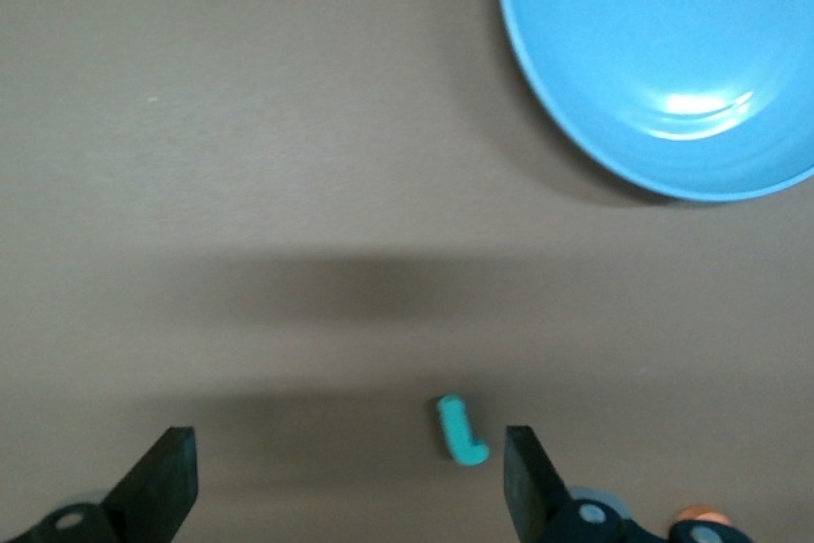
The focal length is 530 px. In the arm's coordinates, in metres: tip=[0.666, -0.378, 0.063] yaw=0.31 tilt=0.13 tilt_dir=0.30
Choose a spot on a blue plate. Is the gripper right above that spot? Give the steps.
Blue plate: pixel (661, 23)
Spot straight below the gripper: (341, 363)
Offset right in the picture ≈ 0.155 m
Offset up in the picture ≈ 0.155 m
Picture right, in the arm's axes = (cos(yaw), sin(yaw)) = (cos(0.31), sin(0.31)) = (0.952, 0.305)
Picture up, in the arm's axes = (-sin(yaw), cos(yaw)) = (-0.305, 0.952)
Move = offset right × picture right + offset up × picture up = 0.155 × (0.952, 0.305) + 0.155 × (-0.305, 0.952) = (0.100, 0.195) m
Target = tip + move = (0.666, -0.378) + (0.100, 0.195) = (0.766, -0.183) m
Length of the move = √(0.100² + 0.195²) = 0.219 m
Lined up (within 0.02 m)? 0.219 ≥ 0.02, so no
